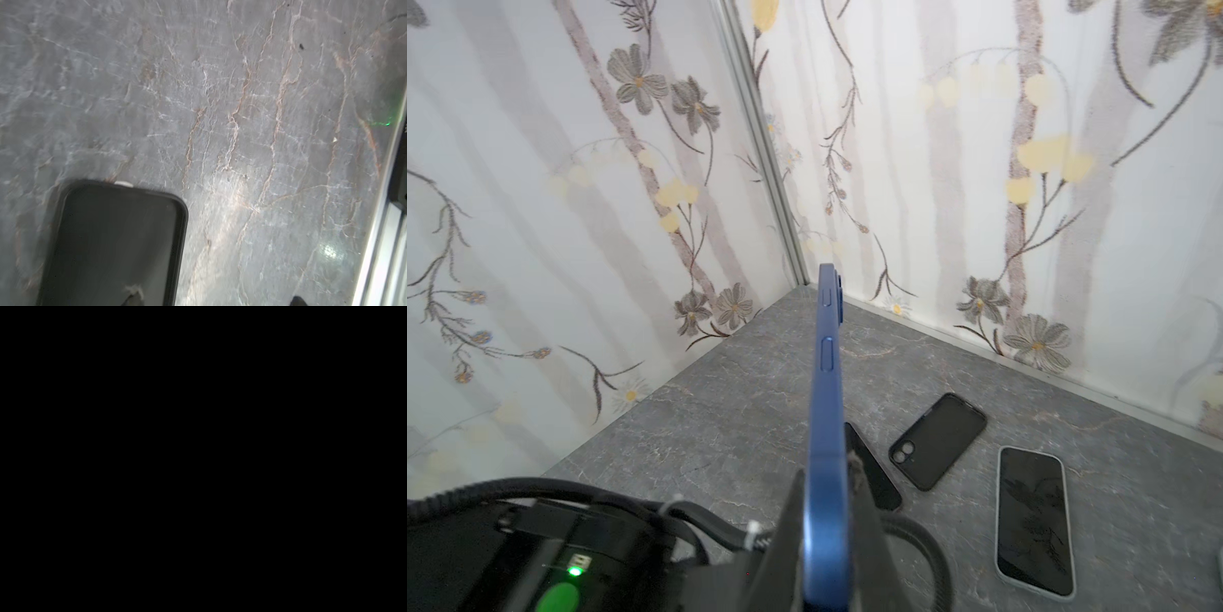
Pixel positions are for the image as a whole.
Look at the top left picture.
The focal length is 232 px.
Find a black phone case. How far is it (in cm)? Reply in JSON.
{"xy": [107, 248], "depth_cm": 14.1}
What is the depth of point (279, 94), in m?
0.200
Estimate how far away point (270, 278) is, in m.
0.186
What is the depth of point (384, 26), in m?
0.265
